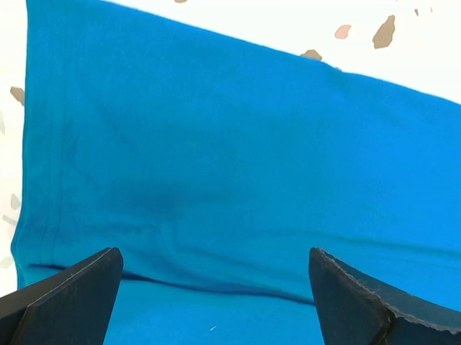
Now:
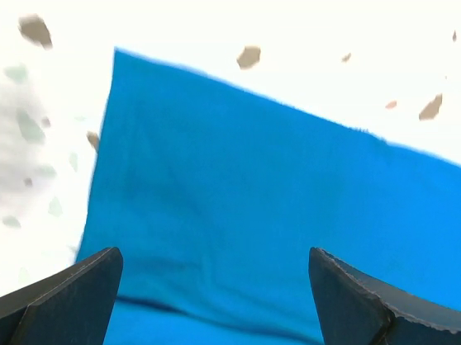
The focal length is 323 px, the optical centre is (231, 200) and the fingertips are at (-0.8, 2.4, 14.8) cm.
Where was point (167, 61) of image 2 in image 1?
out of view
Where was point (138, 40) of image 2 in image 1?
out of view
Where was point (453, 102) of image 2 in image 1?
[408, 26]
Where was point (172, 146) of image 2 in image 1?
[110, 96]
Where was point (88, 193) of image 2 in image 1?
[21, 157]
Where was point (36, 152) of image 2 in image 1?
out of view
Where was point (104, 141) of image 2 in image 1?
[30, 96]
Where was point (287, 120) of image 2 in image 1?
[231, 53]
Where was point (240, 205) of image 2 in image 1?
[195, 156]
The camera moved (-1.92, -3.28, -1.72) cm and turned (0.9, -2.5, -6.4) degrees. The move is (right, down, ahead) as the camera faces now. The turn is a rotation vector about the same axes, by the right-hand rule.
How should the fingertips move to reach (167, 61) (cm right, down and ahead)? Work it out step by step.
In image 1: out of view, so can't triangulate
Estimated depth ≈ 20.5 cm
Right of the camera = (x - centre x) × depth / focal length = (167 - 231) × 20.5 / 323 = -4.1 cm
Down from the camera = (y - centre y) × depth / focal length = (61 - 200) × 20.5 / 323 = -8.8 cm
Offset = (right, down, depth) - fingertips = (-4.1, -8.8, 20.5) - (-0.8, 2.4, 14.8) = (-3.3, -11.2, 5.7) cm
Is that point where the fingertips would close? no
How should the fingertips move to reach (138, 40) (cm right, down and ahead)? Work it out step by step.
In image 1: out of view, so can't triangulate
Estimated depth ≈ 20.0 cm
Right of the camera = (x - centre x) × depth / focal length = (138 - 231) × 20.0 / 323 = -5.8 cm
Down from the camera = (y - centre y) × depth / focal length = (40 - 200) × 20.0 / 323 = -9.9 cm
Offset = (right, down, depth) - fingertips = (-5.8, -9.9, 20.0) - (-0.8, 2.4, 14.8) = (-5.0, -12.3, 5.2) cm
Is that point where the fingertips would close? no
